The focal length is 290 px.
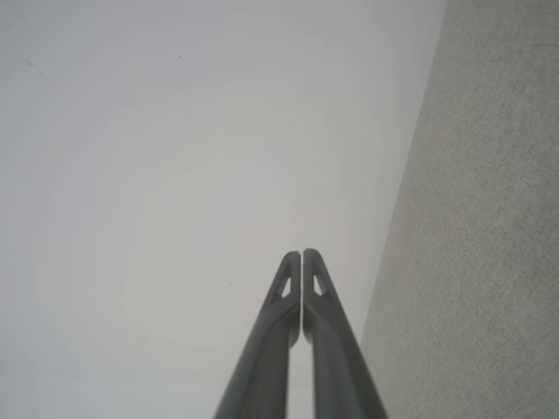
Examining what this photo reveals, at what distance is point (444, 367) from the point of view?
0.232m

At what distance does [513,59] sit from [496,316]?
0.167 meters

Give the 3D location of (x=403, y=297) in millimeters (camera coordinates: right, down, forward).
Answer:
(146, 103, 328)

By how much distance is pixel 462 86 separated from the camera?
23.1 centimetres

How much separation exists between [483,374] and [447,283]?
0.070m

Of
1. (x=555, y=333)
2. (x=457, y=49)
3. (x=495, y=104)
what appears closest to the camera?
(x=555, y=333)

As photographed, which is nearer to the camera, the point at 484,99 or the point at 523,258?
the point at 523,258

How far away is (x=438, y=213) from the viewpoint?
0.846 feet

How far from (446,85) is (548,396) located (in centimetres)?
25.2

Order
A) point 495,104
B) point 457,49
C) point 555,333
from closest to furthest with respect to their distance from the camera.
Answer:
point 555,333, point 495,104, point 457,49

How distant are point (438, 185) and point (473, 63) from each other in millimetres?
105

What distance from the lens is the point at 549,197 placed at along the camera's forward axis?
0.141 meters

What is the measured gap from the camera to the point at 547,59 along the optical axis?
0.143 meters

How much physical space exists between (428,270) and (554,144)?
0.161 metres

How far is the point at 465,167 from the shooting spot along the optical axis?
0.714ft

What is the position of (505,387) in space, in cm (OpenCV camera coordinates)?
(14.2, 11.3, 16.7)

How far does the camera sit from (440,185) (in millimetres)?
257

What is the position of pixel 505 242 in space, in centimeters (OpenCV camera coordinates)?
(14.3, 2.1, 17.1)

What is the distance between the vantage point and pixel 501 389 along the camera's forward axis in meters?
0.170

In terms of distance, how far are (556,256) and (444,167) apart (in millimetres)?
133

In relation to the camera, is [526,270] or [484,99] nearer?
[526,270]

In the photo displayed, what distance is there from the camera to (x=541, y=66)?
0.147 m

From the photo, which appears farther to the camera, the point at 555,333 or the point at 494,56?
the point at 494,56
